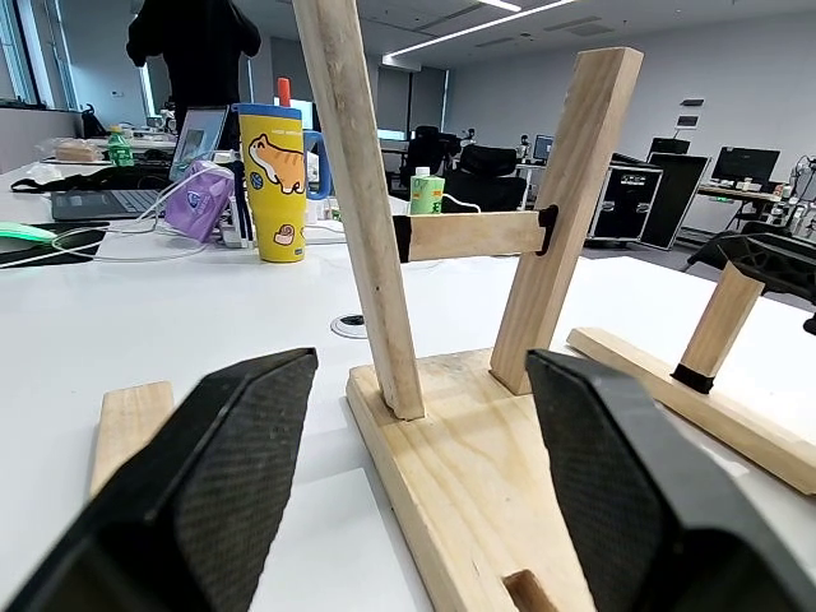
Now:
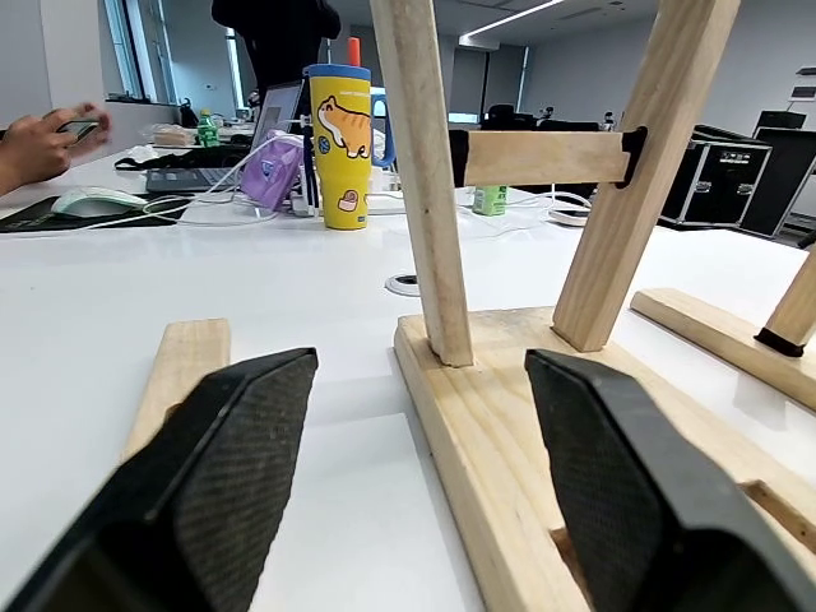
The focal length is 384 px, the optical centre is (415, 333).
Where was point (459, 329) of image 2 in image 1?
[411, 386]
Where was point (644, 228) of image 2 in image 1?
[560, 289]
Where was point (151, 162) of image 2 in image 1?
[54, 184]
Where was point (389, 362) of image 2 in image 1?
[343, 413]
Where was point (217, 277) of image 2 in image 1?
[149, 326]
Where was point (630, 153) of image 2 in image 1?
[545, 228]
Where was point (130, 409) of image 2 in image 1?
[76, 494]
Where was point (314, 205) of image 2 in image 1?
[247, 238]
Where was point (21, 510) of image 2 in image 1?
out of view
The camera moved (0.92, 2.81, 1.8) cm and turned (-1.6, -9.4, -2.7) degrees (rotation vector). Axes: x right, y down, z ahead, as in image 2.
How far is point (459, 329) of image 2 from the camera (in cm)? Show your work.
In image 1: (411, 386)
Lens distortion: small
With the camera's turn undone = (411, 386) rotated by (1.6, 9.4, 2.7) degrees = (472, 377)
Parallax in y = 377 − 329 = 48 px
Pixels from centre = 377 − 333 = 44 px
Depth = (focal length × move down − pixels from centre × move ahead) / parallax = (384 × 2.81 − 44 × 1.8) / 48 = (1079.04 − 79.2) / 48 = 999.84 / 48 = 20.8 cm
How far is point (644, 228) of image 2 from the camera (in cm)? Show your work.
In image 1: (560, 289)
Lens distortion: small
With the camera's turn undone = (560, 289) rotated by (1.6, 9.4, 2.7) degrees = (641, 283)
Parallax in y = 283 − 228 = 55 px
Pixels from centre = 283 − 333 = -50 px
Depth = (focal length × move down − pixels from centre × move ahead) / parallax = (384 × 2.81 − (-50) × 1.8) / 55 = (1079.04 − (-90)) / 55 = 1169.04 / 55 = 21.3 cm
